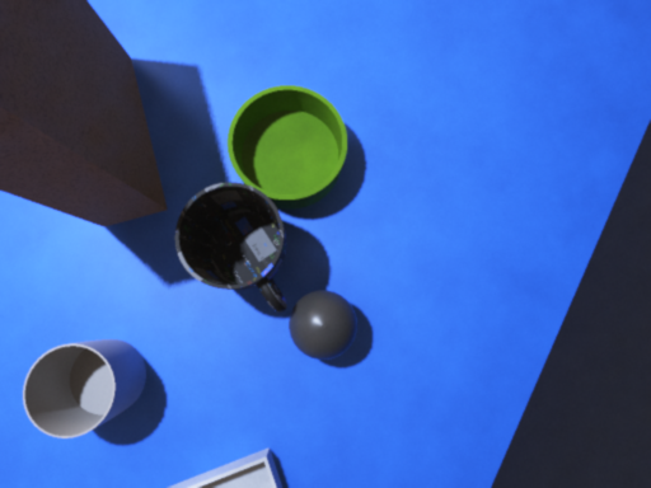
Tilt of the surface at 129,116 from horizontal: 90 degrees
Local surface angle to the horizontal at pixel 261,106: 87 degrees
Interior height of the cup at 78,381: 0.054 m
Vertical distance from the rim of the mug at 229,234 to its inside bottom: 0.073 m
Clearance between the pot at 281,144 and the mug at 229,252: 0.005 m
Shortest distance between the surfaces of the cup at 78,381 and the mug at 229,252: 0.091 m
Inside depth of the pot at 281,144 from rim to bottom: 0.036 m
